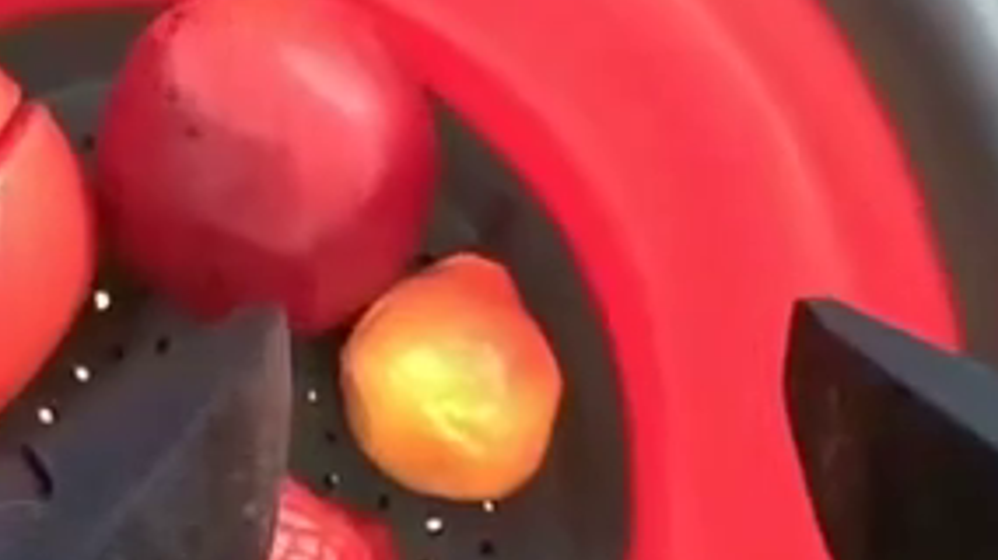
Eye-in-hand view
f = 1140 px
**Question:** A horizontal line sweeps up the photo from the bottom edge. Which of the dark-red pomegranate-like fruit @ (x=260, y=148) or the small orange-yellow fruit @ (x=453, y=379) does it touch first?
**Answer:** The small orange-yellow fruit.

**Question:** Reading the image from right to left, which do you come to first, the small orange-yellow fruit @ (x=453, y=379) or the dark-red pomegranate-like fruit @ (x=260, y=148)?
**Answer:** The small orange-yellow fruit.

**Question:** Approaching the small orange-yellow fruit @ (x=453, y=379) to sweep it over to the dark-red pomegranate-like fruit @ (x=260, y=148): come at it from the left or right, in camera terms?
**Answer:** Right.

